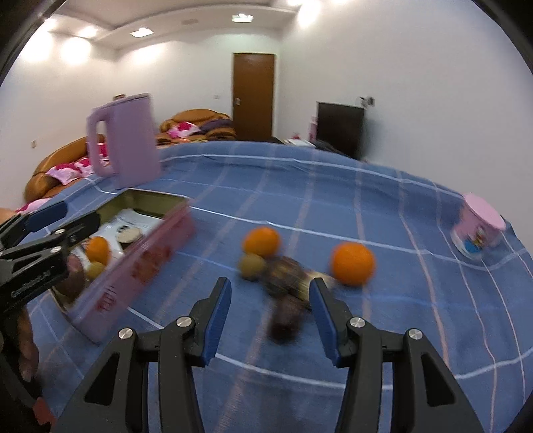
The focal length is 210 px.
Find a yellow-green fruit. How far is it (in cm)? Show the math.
Position in the image: (252, 265)
Opposite edges: (245, 279), (256, 255)
Apparent span = √((256 − 245)² + (279 − 255)²) = 26 px
True span ≈ 2.6 cm
Depth = focal length × true span ÷ apparent span = 210 × 2.6 ÷ 26 = 21.0 cm
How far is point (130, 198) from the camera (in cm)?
28.0
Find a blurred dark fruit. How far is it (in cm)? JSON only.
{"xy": [283, 325], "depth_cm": 12.9}
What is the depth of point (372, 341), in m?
0.060
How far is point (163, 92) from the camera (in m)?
3.050
